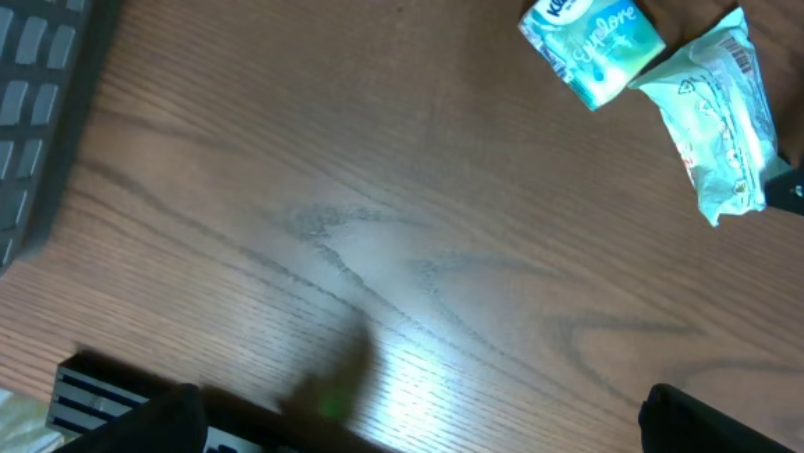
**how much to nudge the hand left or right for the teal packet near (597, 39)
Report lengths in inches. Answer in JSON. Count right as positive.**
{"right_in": 4.2}

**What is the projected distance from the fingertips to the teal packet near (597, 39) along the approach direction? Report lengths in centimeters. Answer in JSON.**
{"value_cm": 22.7}

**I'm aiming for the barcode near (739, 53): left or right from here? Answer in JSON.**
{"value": "right"}

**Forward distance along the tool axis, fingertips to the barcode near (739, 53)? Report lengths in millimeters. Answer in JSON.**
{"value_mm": 226}

